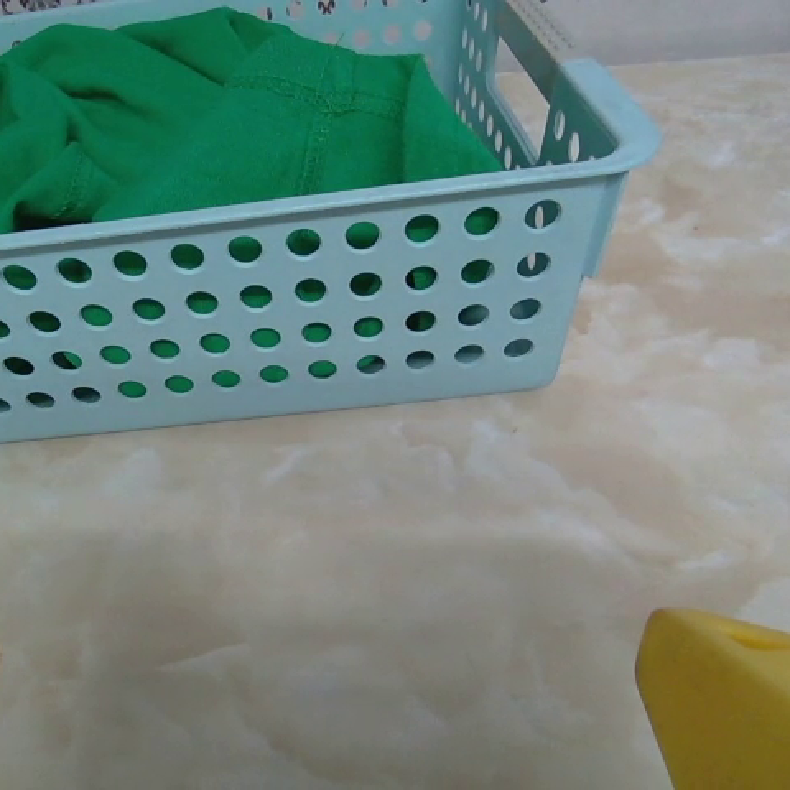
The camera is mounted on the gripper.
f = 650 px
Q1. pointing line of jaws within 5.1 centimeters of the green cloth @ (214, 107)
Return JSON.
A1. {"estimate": false}

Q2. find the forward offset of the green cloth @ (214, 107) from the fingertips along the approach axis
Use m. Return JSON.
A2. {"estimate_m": 0.142}

